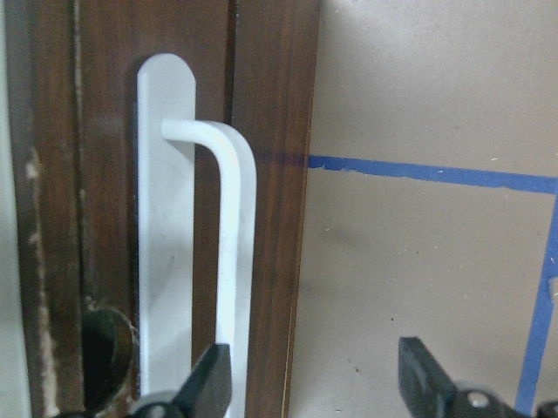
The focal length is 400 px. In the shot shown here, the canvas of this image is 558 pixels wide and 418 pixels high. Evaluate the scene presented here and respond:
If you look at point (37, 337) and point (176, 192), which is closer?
point (37, 337)

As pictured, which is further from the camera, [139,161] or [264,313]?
[264,313]

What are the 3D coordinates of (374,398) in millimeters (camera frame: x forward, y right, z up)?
(298, 67, -142)

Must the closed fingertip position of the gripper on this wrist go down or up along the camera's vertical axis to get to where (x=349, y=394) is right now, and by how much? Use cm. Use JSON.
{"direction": "down", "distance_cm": 8.3}

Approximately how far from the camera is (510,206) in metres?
0.24

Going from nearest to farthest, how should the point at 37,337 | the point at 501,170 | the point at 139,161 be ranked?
1. the point at 37,337
2. the point at 139,161
3. the point at 501,170

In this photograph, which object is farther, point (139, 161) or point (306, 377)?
point (306, 377)

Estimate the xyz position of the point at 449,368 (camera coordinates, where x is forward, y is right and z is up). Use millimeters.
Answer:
(272, 112, -110)

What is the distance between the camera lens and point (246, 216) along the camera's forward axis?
0.14 metres

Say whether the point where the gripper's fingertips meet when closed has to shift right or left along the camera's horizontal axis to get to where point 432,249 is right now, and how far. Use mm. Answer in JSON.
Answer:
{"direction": "right", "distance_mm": 87}

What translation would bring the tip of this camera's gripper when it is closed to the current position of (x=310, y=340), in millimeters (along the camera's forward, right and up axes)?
(152, 10, -43)

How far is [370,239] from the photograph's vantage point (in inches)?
11.04

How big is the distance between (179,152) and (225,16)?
0.07m

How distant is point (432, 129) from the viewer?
0.25 m

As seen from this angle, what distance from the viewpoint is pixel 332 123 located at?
279mm

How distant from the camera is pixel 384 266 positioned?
28.0 cm

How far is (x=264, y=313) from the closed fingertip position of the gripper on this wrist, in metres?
0.10

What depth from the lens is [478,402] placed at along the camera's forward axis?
105 mm

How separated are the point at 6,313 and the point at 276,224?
0.16 meters

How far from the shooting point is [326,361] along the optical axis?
0.31m

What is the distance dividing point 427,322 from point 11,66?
0.27 meters

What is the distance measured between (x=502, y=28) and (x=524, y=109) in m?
0.05

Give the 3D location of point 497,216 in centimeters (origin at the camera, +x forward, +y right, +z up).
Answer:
(24.6, 13.0, -0.6)

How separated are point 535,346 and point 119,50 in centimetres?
27.6

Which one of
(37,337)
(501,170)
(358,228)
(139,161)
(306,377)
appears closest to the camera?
(37,337)

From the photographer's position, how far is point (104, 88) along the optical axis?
11.7 cm

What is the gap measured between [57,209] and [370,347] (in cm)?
24.4
